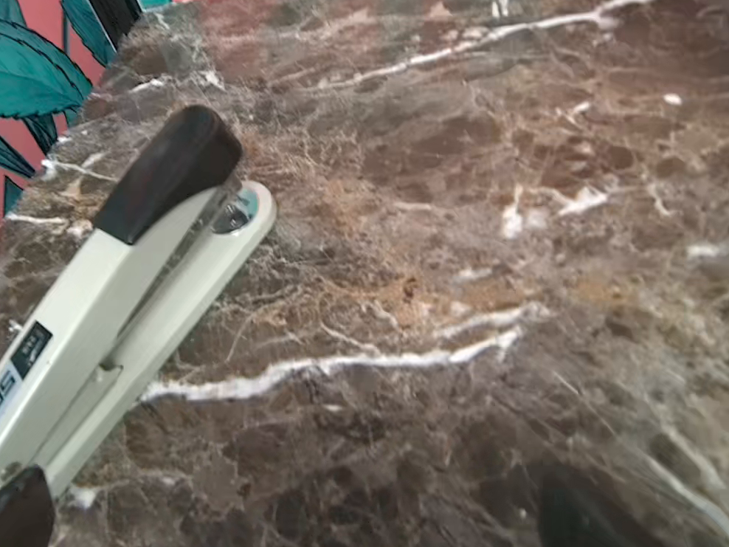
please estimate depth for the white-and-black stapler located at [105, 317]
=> Roughly 17.3 centimeters from the viewpoint.
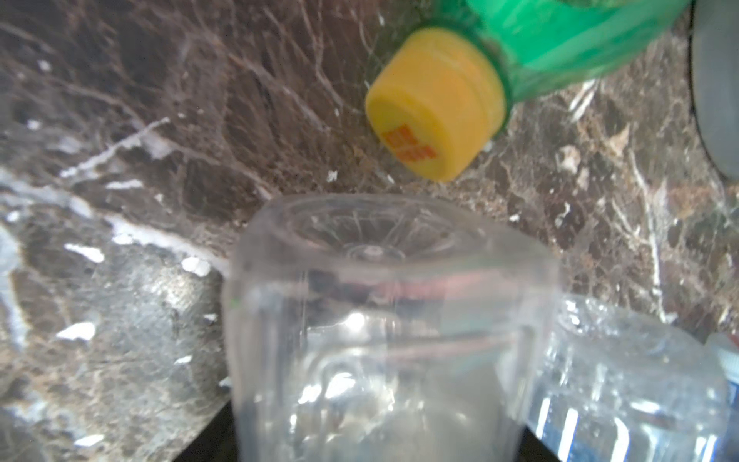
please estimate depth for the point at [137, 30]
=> Roughly 7.0 centimeters from the viewpoint.
